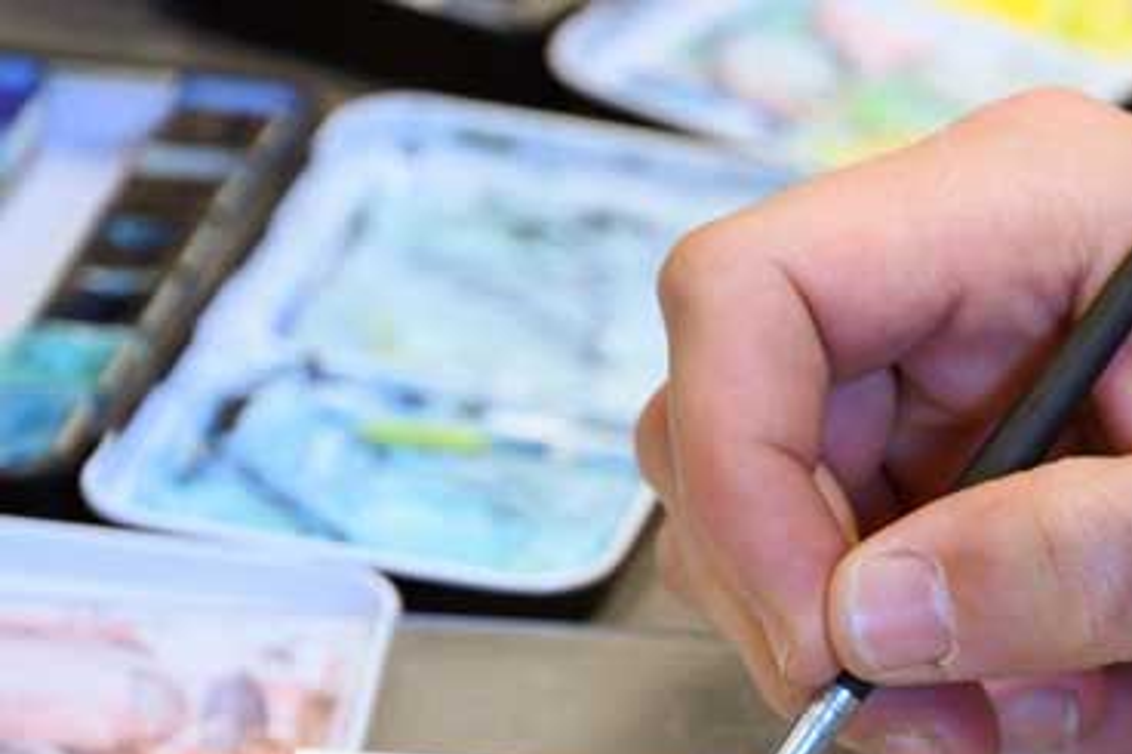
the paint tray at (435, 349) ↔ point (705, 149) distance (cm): 6.9
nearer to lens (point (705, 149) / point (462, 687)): point (462, 687)
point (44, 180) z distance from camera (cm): 62.7
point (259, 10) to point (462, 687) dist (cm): 19.2
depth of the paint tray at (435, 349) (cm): 60.4
